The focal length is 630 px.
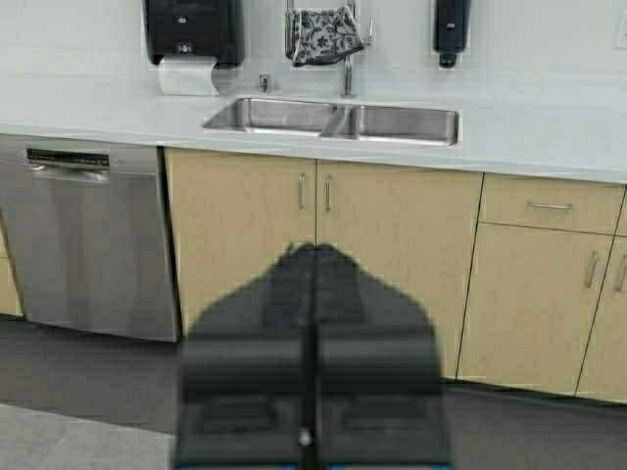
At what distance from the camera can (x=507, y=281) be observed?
5.473ft

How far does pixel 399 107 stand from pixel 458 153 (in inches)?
17.35

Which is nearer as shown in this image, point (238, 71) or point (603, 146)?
point (603, 146)

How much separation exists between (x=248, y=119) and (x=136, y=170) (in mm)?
448

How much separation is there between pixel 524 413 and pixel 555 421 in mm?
87

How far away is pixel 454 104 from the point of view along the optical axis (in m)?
1.976

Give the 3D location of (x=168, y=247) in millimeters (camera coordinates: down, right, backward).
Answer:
(81, -503, -1854)

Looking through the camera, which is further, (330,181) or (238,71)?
(238,71)

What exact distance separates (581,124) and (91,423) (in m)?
1.635

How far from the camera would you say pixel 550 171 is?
1500 millimetres

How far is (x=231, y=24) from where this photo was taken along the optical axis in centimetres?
192.0

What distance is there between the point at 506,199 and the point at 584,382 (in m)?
0.600

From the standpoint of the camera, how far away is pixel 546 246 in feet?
5.266

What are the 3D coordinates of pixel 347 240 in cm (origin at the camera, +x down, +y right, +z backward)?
(5.6, 1.9, -170.4)

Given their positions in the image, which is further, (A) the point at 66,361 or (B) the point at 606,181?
(A) the point at 66,361

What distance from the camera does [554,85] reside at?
194.9cm

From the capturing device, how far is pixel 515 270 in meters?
1.650

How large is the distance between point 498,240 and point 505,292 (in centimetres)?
15.6

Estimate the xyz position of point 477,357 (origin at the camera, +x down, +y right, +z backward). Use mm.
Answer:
(391, 387, -1782)

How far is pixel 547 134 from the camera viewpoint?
1.704 metres

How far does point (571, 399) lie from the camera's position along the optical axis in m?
1.838
